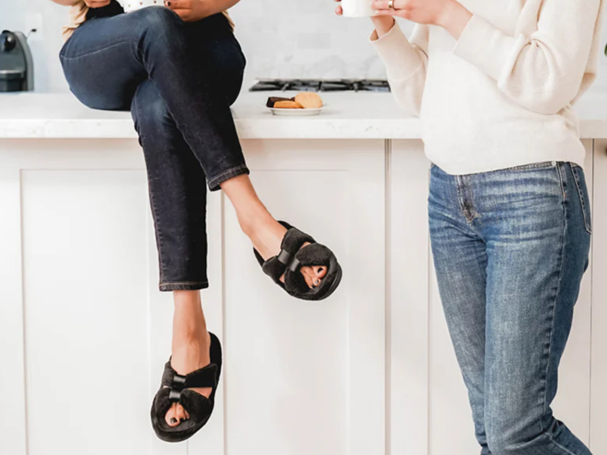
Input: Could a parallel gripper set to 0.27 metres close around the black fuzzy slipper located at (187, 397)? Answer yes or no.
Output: Yes
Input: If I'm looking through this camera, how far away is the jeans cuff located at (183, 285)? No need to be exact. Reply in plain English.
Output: The estimated depth of the jeans cuff located at (183, 285) from the camera is 2.7 metres.
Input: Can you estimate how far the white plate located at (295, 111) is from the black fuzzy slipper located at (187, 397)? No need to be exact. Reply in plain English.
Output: The real-world distance between the black fuzzy slipper located at (187, 397) and the white plate located at (295, 111) is approximately 0.7 metres.
